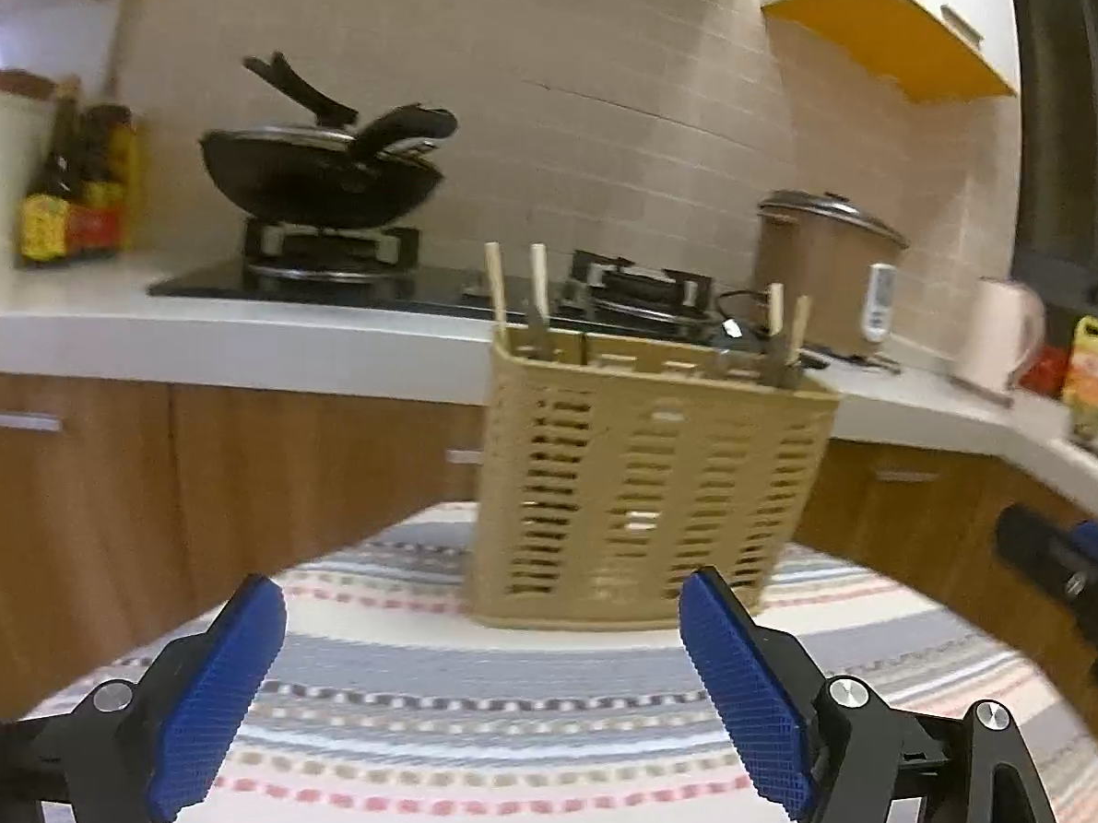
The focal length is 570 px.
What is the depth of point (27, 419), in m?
0.371
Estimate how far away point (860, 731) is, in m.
0.057
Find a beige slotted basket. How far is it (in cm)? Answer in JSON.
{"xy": [630, 469], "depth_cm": 25.9}
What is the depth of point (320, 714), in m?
0.220
